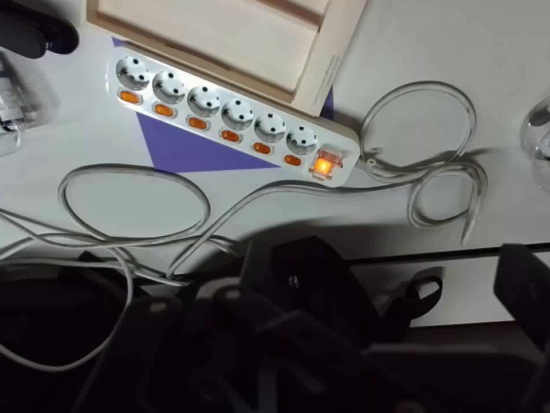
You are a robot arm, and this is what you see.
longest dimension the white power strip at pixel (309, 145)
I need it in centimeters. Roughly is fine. 32 centimeters.
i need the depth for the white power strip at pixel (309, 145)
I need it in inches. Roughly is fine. 21 inches.
